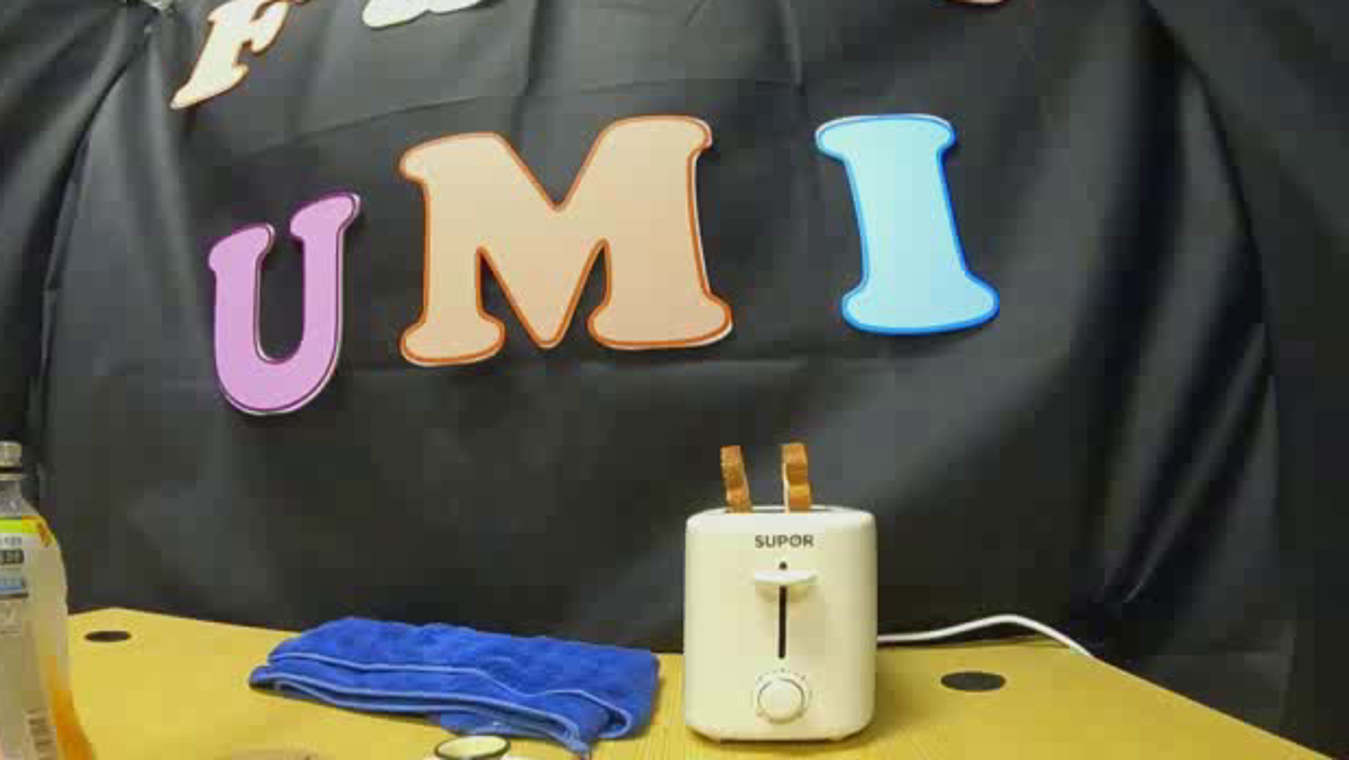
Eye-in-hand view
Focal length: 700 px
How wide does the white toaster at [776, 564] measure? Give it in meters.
0.129 meters
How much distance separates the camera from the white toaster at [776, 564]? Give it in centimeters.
44.2 centimeters
